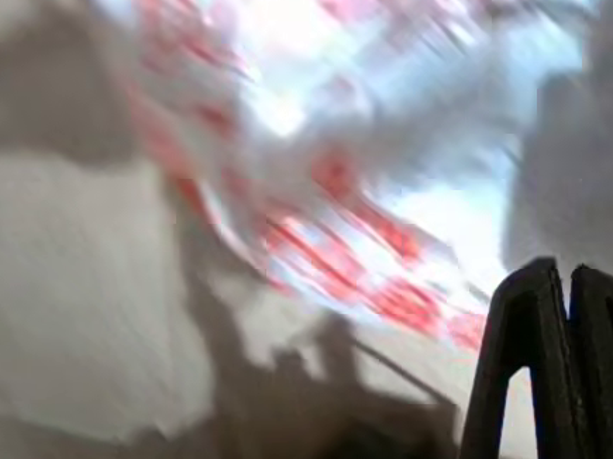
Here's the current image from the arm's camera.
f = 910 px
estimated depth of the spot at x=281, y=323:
27.1 in
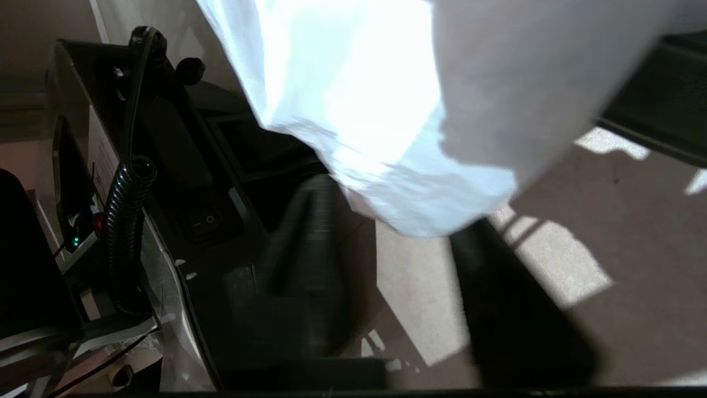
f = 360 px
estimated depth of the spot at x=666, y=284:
10.5 in
